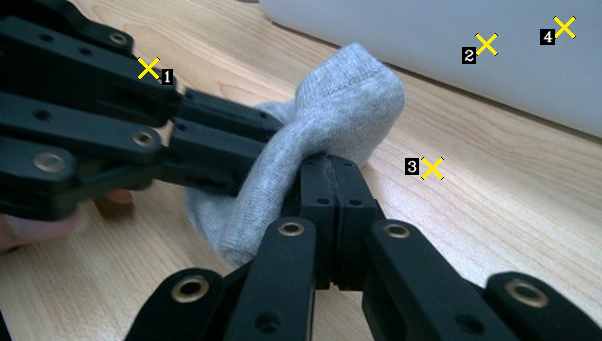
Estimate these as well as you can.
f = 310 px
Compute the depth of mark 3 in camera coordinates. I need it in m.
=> 0.136 m
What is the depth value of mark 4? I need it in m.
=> 0.111 m
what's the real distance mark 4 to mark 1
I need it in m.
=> 0.145 m
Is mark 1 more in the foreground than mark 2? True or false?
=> true
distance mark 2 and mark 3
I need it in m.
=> 0.058 m
